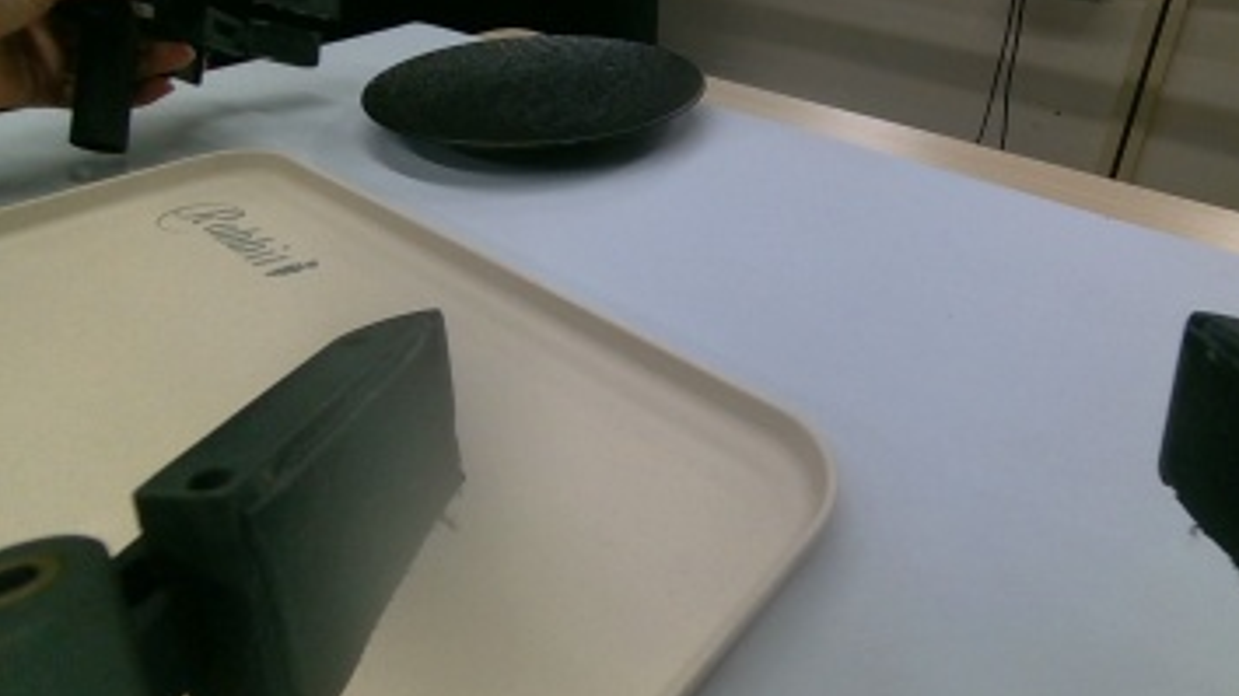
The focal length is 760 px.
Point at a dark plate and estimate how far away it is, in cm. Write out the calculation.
Pixel: (530, 99)
Edge pixels: (362, 97), (701, 97)
Size in the image = 701 − 362 = 339 px
Actual size ≈ 20.7 cm
Depth = focal length × actual size / size in the image = 760 × 20.7 / 339 = 46.4 cm
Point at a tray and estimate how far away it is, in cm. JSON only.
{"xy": [642, 508], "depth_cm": 22.3}
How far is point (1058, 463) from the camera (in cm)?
24.4
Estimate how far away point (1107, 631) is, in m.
0.195
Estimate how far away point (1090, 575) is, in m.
0.209
